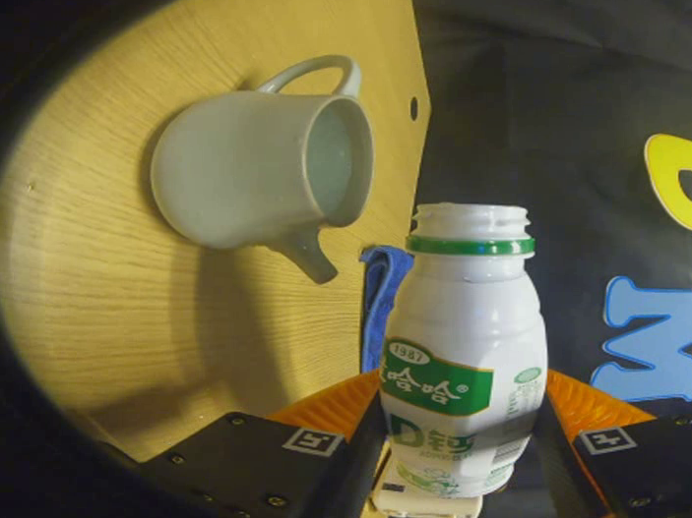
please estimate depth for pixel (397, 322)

It's 3.7 inches away.

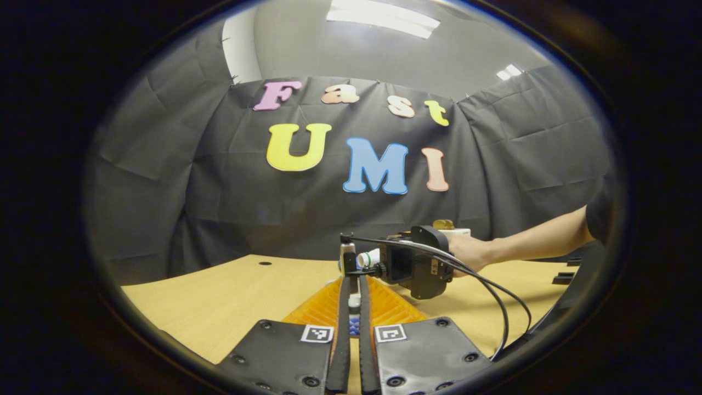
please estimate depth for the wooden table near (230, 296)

It's 11.4 inches away.

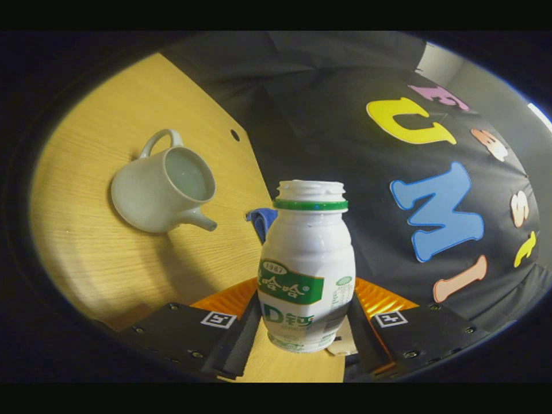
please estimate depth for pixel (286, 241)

It's 3.4 inches away.

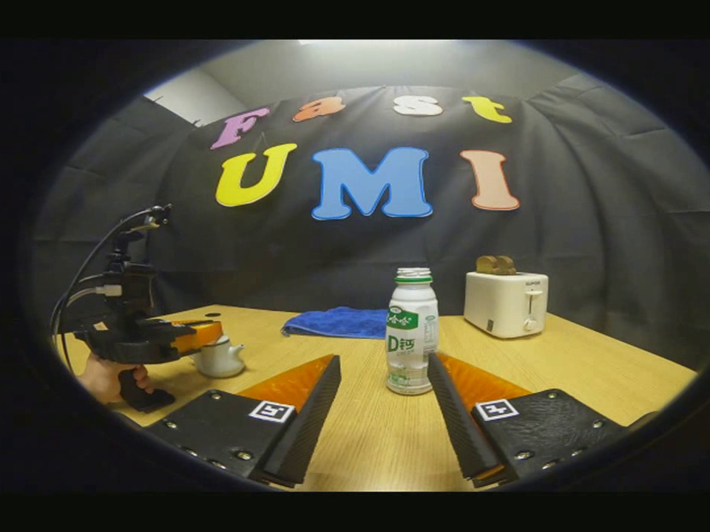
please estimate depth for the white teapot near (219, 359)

It's 9.2 inches away.

